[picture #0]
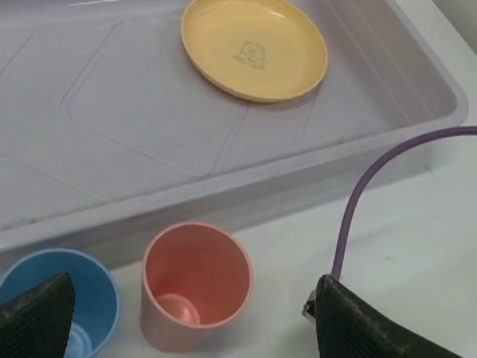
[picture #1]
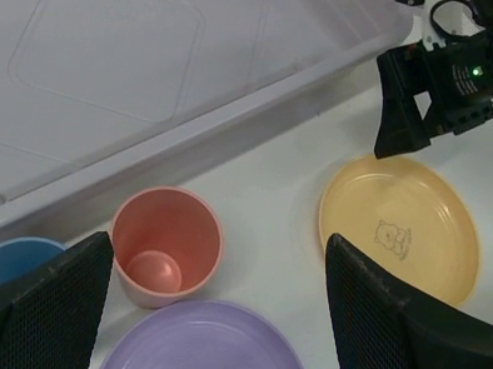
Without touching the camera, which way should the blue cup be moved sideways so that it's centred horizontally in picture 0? right
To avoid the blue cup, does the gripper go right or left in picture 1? right
